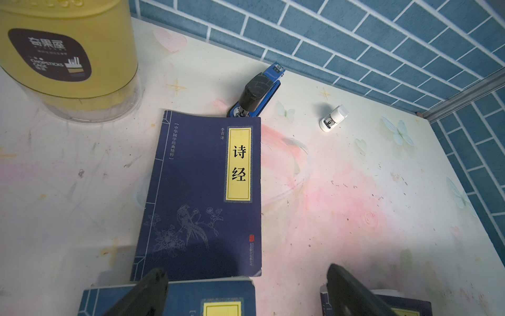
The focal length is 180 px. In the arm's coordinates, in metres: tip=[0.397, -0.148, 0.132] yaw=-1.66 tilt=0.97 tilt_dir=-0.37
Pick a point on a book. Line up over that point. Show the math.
Book: at (200, 234)
Where the gripper would land: (207, 264)
Error right in the picture ~ -0.010 m
Error up in the picture ~ 0.027 m
Picture right, in the arm's axes = (cos(yaw), sin(yaw)) = (cos(-1.66), sin(-1.66)) = (-0.089, -0.996)
Picture up, in the arm's axes = (-sin(yaw), cos(yaw)) = (0.996, -0.089)
Move = error right * picture right + error up * picture up = -0.010 * (-0.089, -0.996) + 0.027 * (0.996, -0.089) = (0.028, 0.008) m
New position = tip + move = (0.397, -0.148) + (0.028, 0.008) = (0.425, -0.140) m
Distance to move = sqrt(0.028**2 + 0.008**2) = 0.029 m
Already lined up (within 0.02 m)? 0.029 >= 0.02, so no
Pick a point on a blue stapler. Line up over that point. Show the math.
Blue stapler: at (262, 87)
Where the gripper would land: (207, 264)
Error right in the picture ~ 0.045 m
Error up in the picture ~ 0.206 m
Picture right, in the arm's axes = (cos(yaw), sin(yaw)) = (cos(-1.66), sin(-1.66)) = (-0.089, -0.996)
Picture up, in the arm's axes = (-sin(yaw), cos(yaw)) = (0.996, -0.089)
Move = error right * picture right + error up * picture up = 0.045 * (-0.089, -0.996) + 0.206 * (0.996, -0.089) = (0.201, -0.063) m
New position = tip + move = (0.397, -0.148) + (0.201, -0.063) = (0.598, -0.211) m
Distance to move = sqrt(0.201**2 + (-0.063)**2) = 0.211 m
Already lined up (within 0.02 m)? 0.211 >= 0.02, so no
